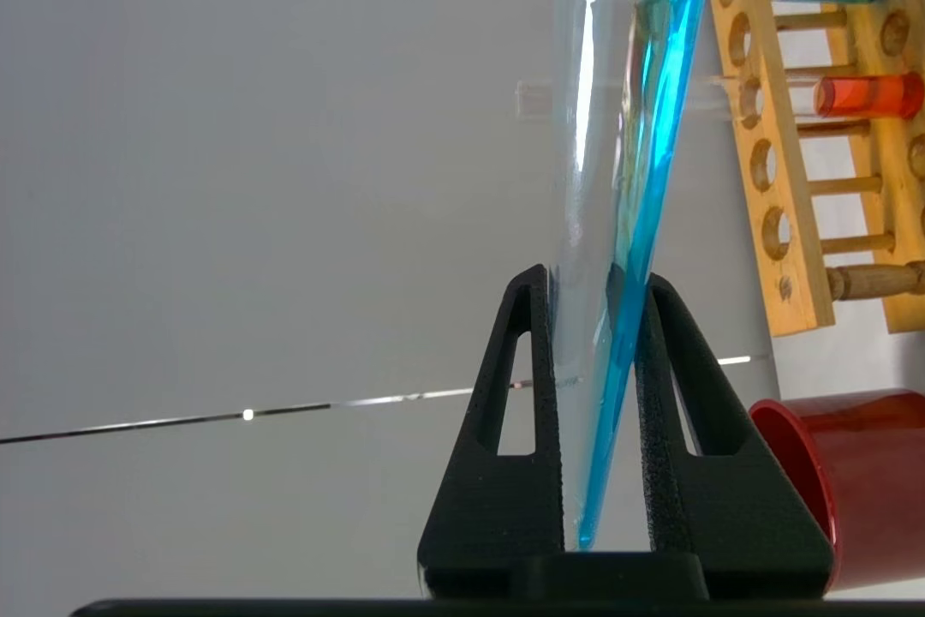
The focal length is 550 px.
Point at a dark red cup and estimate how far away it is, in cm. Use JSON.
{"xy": [922, 479], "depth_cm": 21.0}
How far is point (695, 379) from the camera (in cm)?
9.8
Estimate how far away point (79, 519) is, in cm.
40.7
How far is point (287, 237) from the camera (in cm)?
43.9
